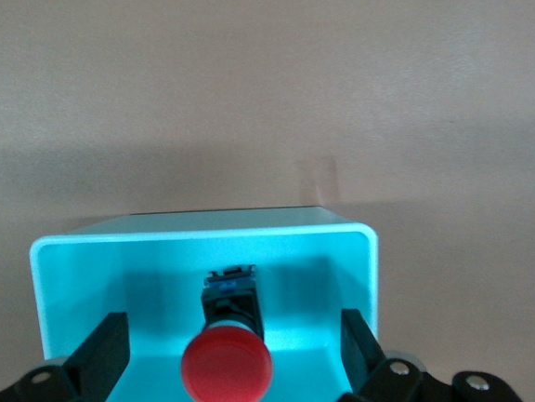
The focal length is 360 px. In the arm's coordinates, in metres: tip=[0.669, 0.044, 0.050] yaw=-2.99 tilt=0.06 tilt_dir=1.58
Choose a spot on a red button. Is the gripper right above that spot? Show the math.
Red button: at (226, 366)
Spot straight below the gripper: (236, 319)
Error right in the image ~ -0.004 m
Error up in the image ~ -0.014 m
Image right, in the arm's axes = (cos(yaw), sin(yaw)) = (cos(-2.99), sin(-2.99)) = (-0.989, -0.151)
Image up, in the arm's axes = (-sin(yaw), cos(yaw)) = (0.151, -0.989)
Move = error right * image right + error up * image up = -0.004 * (-0.989, -0.151) + (-0.014) * (0.151, -0.989) = (0.002, 0.014) m
New position = tip + move = (0.669, 0.044) + (0.002, 0.014) = (0.671, 0.058) m
Length of the move = sqrt(0.002**2 + 0.014**2) = 0.014 m
Lined up (within 0.02 m)? 0.014 < 0.02, so yes
